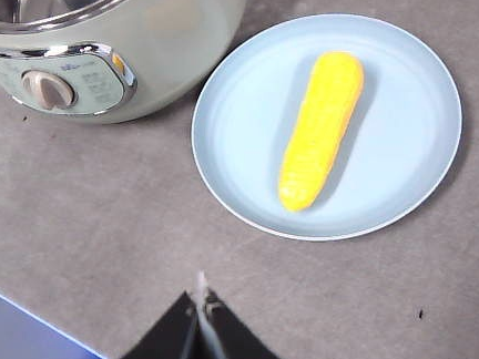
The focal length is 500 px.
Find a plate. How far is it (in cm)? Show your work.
Pixel: (401, 140)
Edges: (192, 127), (460, 127)
Apparent span = 460 − 192 = 268 px
Actual span ≈ 19.9 cm
Distance from the camera = focal length × actual span ÷ apparent span = 500 × 19.9 ÷ 268 = 37.1 cm
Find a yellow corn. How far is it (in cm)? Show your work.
Pixel: (335, 88)
Edges: (293, 211), (345, 53)
Apparent span = √((345 − 293)² + (211 − 53)²) = 166 px
Actual span ≈ 12.8 cm
Distance from the camera = focal length × actual span ÷ apparent span = 500 × 12.8 ÷ 166 = 38.6 cm
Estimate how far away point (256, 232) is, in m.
0.386
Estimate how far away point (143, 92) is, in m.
0.406
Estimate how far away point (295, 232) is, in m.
0.365
